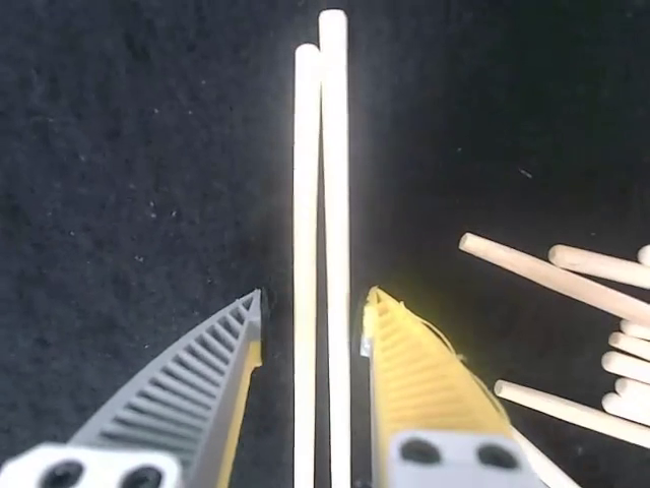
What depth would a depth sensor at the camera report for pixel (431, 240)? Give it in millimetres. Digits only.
105
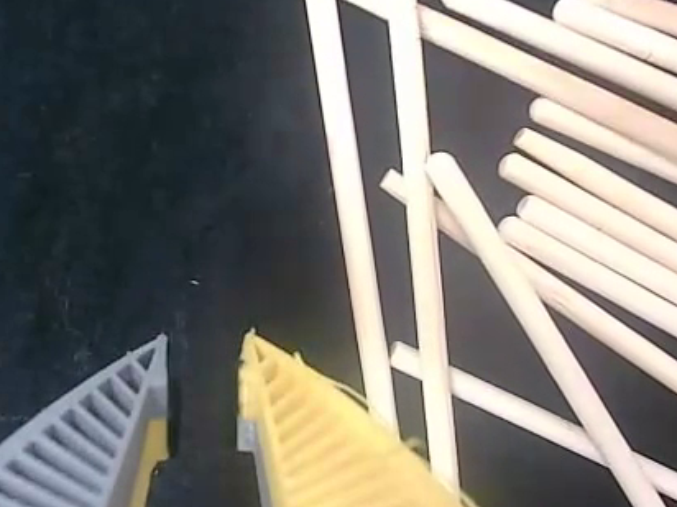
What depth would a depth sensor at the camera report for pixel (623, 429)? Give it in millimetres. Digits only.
166
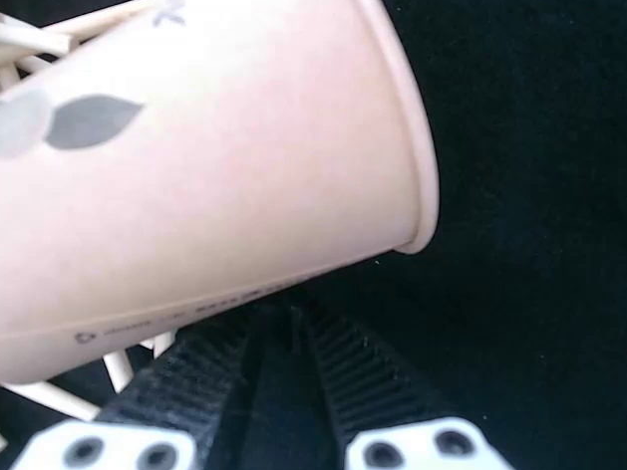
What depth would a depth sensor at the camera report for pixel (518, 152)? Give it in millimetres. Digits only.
145
